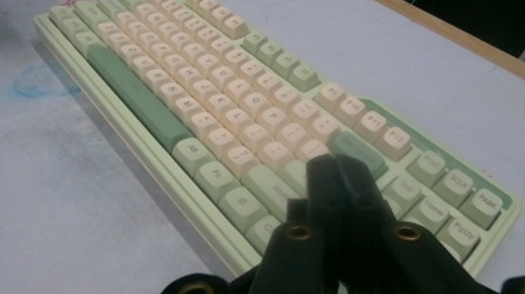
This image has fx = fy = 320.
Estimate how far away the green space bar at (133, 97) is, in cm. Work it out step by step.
Actual size: about 1.6 cm
Opposite edges: (127, 104), (146, 87)
Size in pixels = sqrt((146 - 127)^2 + (104 - 87)^2) = 25 px
Distance = focal length * actual size / size in pixels = 320 * 1.6 / 25 = 20.5 cm
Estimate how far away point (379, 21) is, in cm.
40.1
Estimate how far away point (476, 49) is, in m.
0.419
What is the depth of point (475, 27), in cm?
153.4
